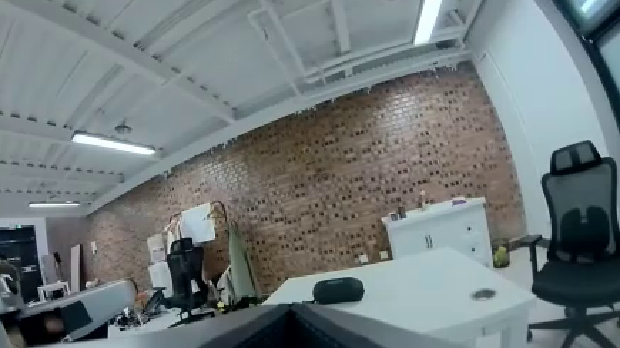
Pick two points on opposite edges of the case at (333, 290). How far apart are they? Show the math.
True span ~ 16.2 cm
Opposite edges: (312, 293), (363, 287)
Span in pixels = sqrt((363 - 312)**2 + (293 - 287)**2) = 51 px
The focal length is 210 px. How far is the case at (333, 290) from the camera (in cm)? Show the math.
Distance from the camera = focal length * true span / span in pixels = 210 * 16.2 / 51 = 66.7 cm
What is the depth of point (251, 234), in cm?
299.0
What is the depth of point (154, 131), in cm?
308.0
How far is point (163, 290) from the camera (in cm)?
233.0
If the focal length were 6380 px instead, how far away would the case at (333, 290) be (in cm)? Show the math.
Distance from the camera = focal length * true span / span in pixels = 6380 * 16.2 / 51 = 2026.6 cm
